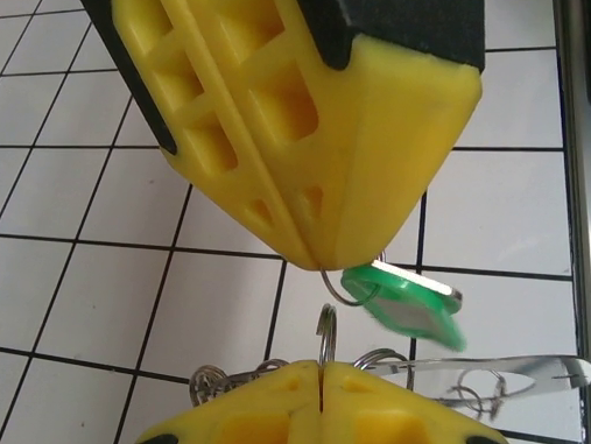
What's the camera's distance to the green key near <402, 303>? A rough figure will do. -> The green key near <402, 303> has a depth from the camera of 0.09 m.
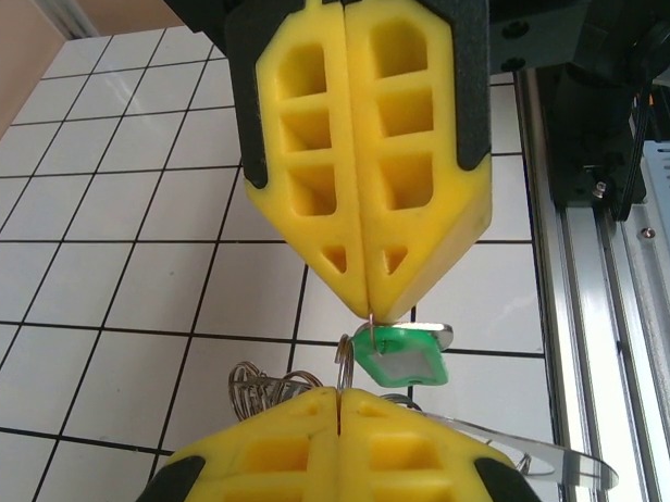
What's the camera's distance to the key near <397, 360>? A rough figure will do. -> The key near <397, 360> has a depth from the camera of 0.11 m.
